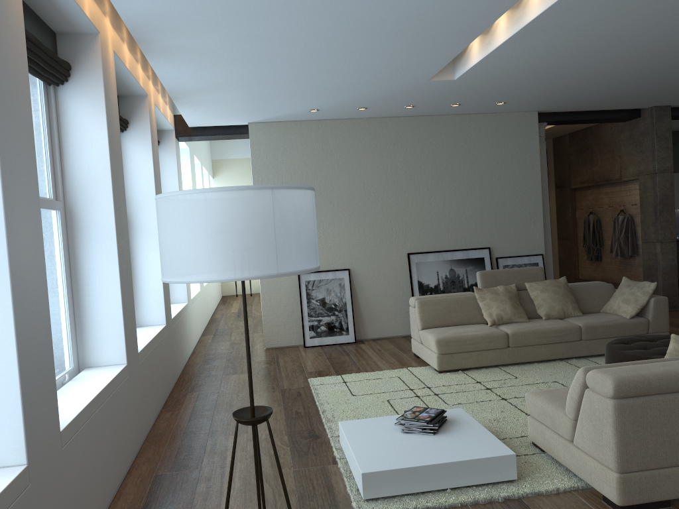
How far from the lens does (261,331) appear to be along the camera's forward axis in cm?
925

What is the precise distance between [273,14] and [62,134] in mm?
1669

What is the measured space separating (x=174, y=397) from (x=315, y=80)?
3.39 meters

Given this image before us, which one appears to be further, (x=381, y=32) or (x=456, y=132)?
(x=456, y=132)

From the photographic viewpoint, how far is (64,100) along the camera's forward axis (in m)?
4.06

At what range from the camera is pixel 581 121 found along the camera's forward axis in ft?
28.9

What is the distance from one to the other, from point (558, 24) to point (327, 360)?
168 inches

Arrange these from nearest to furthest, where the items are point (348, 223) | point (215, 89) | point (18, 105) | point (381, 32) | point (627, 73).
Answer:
point (18, 105), point (381, 32), point (215, 89), point (627, 73), point (348, 223)

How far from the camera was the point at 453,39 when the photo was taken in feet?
15.6

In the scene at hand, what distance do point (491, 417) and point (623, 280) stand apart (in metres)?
3.15

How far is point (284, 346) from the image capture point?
25.8ft

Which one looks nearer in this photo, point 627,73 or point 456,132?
point 627,73

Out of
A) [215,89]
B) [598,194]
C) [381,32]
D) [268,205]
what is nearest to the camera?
[268,205]

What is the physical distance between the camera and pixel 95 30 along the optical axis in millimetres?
4012

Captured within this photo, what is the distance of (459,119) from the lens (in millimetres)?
8095

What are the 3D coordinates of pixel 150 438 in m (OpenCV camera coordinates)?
(-1.47, 1.44, 4.59)

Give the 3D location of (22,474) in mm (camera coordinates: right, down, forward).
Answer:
(-1236, 859, 2290)

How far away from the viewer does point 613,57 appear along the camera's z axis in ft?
18.5

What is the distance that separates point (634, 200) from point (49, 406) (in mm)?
9016

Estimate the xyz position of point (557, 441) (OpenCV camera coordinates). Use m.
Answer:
(1.30, 1.12, 3.52)

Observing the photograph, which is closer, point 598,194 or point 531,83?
point 531,83

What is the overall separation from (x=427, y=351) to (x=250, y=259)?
421 cm

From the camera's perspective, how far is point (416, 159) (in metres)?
8.02
